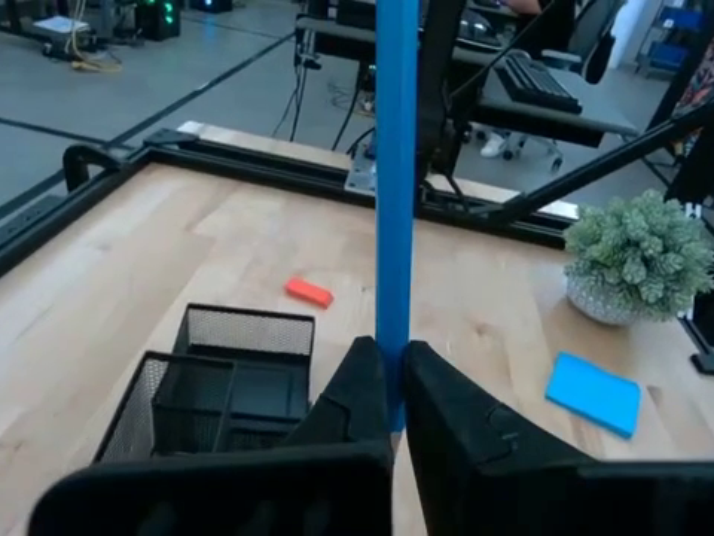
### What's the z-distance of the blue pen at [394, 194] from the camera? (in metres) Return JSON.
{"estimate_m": 0.10}

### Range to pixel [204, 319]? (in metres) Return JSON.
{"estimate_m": 0.39}

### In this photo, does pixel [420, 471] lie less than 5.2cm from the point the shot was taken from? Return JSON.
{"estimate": false}

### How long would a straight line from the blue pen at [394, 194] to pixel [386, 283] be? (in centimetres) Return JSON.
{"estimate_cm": 2}

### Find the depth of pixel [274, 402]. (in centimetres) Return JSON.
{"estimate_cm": 38}

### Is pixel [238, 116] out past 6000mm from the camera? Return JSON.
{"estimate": false}

